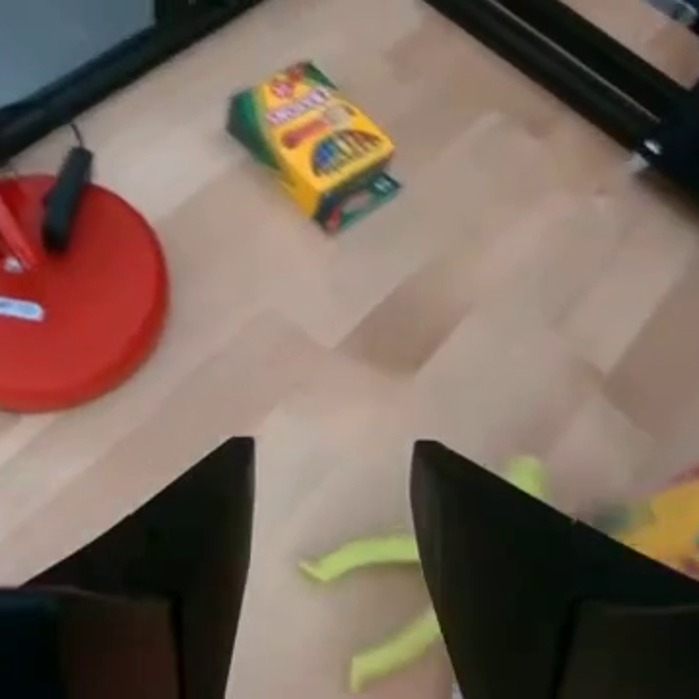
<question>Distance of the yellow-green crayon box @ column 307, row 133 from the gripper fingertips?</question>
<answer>14.0in</answer>
